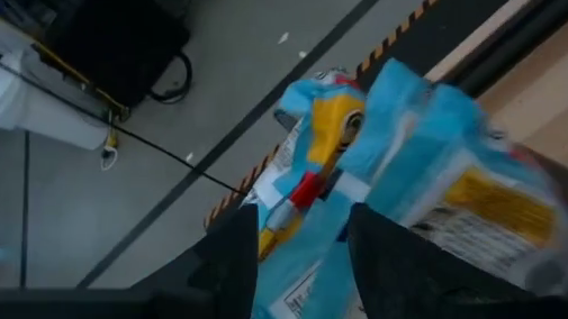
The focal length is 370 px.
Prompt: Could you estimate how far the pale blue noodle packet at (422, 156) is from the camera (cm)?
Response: 12.3 centimetres

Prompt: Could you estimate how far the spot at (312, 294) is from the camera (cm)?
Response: 12.4 centimetres

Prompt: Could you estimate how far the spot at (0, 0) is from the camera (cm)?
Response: 219.9 centimetres

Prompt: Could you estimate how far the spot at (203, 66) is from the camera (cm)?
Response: 200.9 centimetres

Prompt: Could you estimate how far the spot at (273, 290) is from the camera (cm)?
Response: 13.6 centimetres

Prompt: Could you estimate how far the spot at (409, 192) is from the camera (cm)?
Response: 12.4 centimetres

